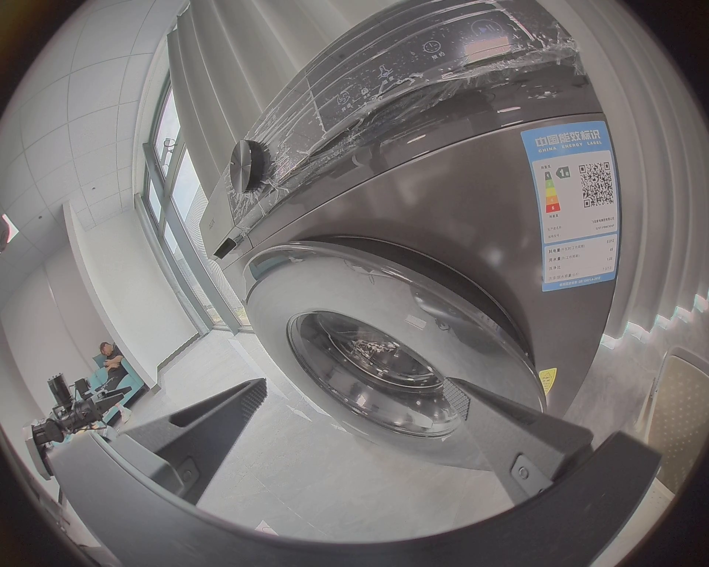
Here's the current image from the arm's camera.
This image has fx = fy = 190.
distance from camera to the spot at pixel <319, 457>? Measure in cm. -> Maybe 56.5cm.
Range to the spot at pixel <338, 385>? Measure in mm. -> Looks like 410mm.
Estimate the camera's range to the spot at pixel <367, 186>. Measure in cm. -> The spot at pixel <367, 186> sits about 13.4cm away.
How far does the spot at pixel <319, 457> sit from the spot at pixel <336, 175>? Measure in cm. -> About 86.8cm apart.
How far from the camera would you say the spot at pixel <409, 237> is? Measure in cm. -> About 14.2cm.
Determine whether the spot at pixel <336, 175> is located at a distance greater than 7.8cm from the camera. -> yes
